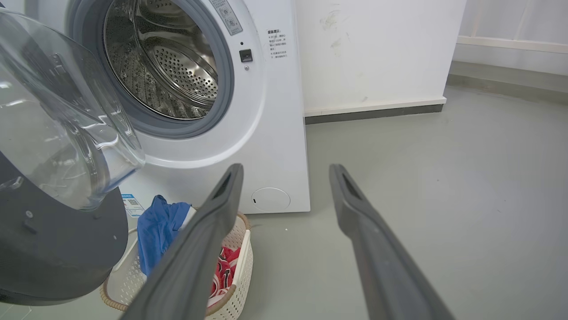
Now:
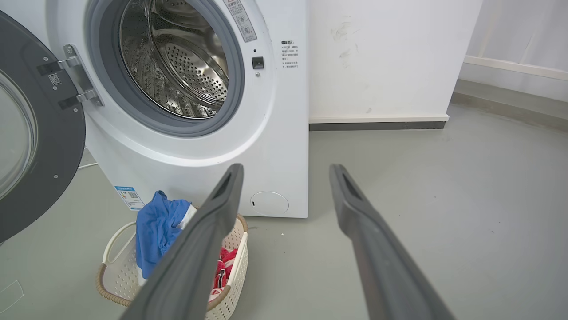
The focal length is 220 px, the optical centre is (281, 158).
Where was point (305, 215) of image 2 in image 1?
[308, 208]
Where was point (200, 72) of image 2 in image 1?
[191, 73]
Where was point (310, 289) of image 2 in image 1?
[318, 282]
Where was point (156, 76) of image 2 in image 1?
[146, 80]
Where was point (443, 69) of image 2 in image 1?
[437, 51]
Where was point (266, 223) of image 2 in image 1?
[269, 220]
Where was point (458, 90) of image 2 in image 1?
[453, 71]
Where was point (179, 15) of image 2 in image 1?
[164, 17]
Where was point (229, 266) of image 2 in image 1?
[234, 265]
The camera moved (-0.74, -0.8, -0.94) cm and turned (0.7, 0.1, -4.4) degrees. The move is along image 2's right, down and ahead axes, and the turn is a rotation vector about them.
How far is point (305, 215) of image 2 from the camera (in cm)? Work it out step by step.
Match in image 1: (308, 208)
Lens distortion: small
With the camera's turn undone = (308, 208) rotated by (-0.7, -0.1, 4.4) degrees = (304, 213)
Parallax in y = 213 − 215 = -2 px, too small to triangulate
Depth by eye ≈ 66.7 cm
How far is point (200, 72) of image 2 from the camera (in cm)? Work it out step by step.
Match in image 1: (191, 73)
Lens distortion: small
With the camera's turn undone = (191, 73) rotated by (-0.7, -0.1, 4.4) degrees = (198, 69)
Parallax in y = 69 − 72 = -3 px, too small to triangulate
Depth by eye ≈ 82.7 cm
